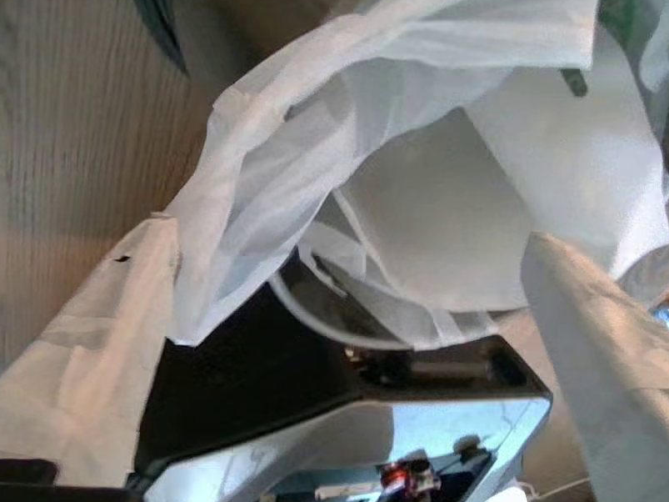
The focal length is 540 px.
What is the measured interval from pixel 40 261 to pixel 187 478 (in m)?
0.262

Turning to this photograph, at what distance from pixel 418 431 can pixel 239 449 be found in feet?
0.530

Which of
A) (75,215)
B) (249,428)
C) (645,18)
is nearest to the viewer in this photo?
(645,18)

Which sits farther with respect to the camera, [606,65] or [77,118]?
[77,118]

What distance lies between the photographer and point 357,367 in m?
0.435

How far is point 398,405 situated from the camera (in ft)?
1.389

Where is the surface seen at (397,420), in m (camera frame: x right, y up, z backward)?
(0.051, -0.139, -0.439)

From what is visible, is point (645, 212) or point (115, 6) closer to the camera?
point (645, 212)

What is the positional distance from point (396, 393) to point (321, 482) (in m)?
0.120

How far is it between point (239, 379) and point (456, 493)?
1.079ft

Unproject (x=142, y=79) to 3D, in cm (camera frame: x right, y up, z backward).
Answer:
(-16.8, 14.9, -46.6)

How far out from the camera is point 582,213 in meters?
0.239

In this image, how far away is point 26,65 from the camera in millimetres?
420

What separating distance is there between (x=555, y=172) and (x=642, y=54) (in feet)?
0.190

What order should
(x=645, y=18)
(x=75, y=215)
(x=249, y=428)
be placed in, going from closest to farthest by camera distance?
(x=645, y=18) → (x=249, y=428) → (x=75, y=215)

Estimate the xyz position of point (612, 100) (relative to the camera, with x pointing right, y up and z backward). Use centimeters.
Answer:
(11.9, 6.4, -24.2)

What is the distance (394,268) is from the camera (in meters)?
0.235

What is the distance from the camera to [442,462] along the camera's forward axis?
531mm

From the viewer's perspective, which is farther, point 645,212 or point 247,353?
point 247,353

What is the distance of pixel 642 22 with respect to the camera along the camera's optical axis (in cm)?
23.2

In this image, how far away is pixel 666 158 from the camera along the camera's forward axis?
0.815ft

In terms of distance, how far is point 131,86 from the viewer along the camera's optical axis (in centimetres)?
46.4
